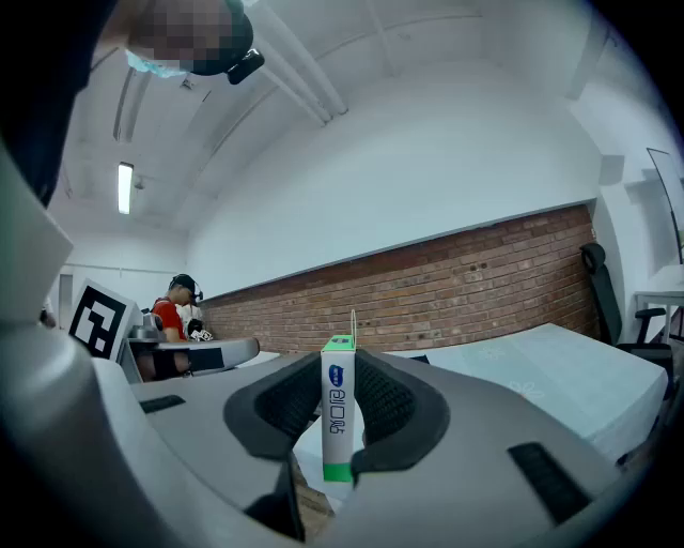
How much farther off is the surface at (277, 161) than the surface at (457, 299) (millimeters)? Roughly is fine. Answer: The surface at (277, 161) is farther by 617 millimetres.
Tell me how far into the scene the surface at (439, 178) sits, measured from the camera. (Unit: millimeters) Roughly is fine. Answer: The camera is 803 millimetres from the surface at (439, 178).
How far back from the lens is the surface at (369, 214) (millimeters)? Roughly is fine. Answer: About 987 millimetres from the camera.
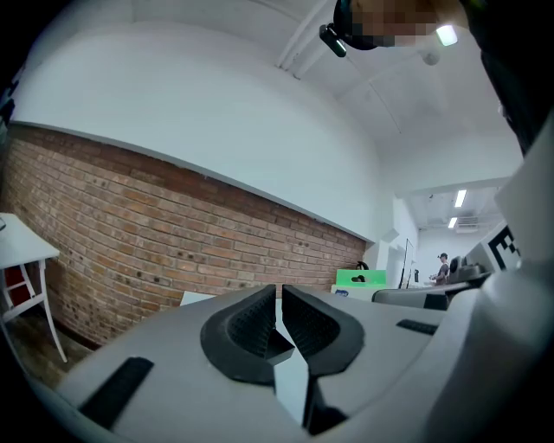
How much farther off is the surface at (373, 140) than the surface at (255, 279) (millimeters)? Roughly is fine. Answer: The surface at (373, 140) is farther by 1002 millimetres.
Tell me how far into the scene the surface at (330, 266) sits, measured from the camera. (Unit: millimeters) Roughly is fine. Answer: The camera is 1191 millimetres from the surface at (330, 266).
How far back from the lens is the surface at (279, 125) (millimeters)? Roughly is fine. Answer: About 798 millimetres from the camera.
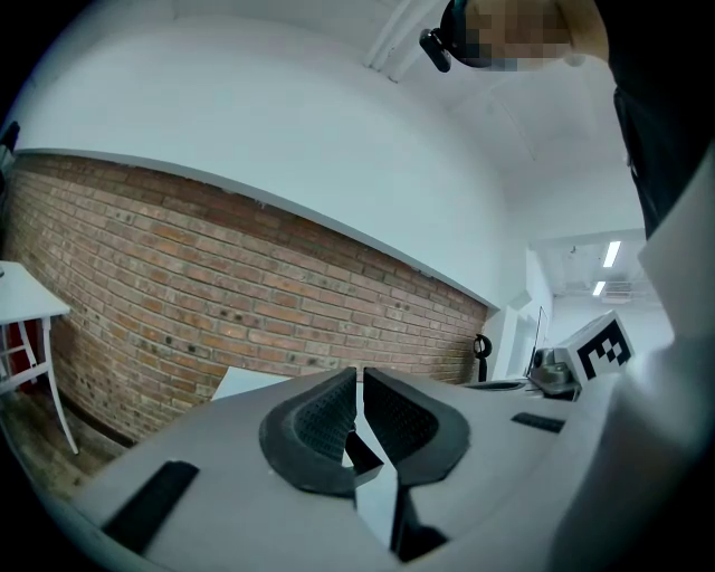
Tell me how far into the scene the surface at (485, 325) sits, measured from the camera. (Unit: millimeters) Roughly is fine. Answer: The camera is 1426 millimetres from the surface at (485, 325).
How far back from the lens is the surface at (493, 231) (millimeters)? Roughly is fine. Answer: About 1267 millimetres from the camera.
